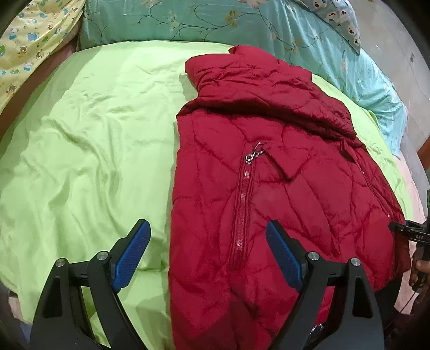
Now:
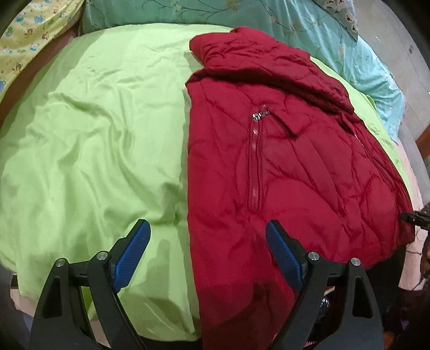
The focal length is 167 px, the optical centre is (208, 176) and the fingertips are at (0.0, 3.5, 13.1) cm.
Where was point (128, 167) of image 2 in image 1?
[113, 215]
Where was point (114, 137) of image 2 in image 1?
[102, 178]
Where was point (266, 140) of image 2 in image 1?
[257, 186]
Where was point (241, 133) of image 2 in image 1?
[230, 181]
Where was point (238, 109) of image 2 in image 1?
[229, 149]
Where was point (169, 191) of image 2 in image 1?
[153, 243]
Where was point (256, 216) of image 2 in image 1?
[238, 273]
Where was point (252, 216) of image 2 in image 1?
[233, 274]
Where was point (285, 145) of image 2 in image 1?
[277, 191]
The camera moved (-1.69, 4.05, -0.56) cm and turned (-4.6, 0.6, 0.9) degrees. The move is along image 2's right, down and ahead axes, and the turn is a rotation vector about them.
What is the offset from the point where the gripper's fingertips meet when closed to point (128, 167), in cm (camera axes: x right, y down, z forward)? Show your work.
In image 1: (113, 215)
Lens distortion: too large to triangulate
Estimated depth ≈ 16.5 cm
Right of the camera ≈ -8.6 cm
Down from the camera ≈ -1.0 cm
Offset = (right, down, depth) − fingertips = (-8.6, -1.0, 16.5) − (0.0, 3.5, 13.1) = (-8.6, -4.5, 3.4) cm
Is that point where the fingertips would close? no
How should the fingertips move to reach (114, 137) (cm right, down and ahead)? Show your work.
In image 1: (102, 178)
Lens distortion: too large to triangulate
Estimated depth ≈ 18.1 cm
Right of the camera ≈ -11.7 cm
Down from the camera ≈ -4.9 cm
Offset = (right, down, depth) − fingertips = (-11.7, -4.9, 18.1) − (0.0, 3.5, 13.1) = (-11.7, -8.4, 5.0) cm
Is that point where the fingertips would close? no
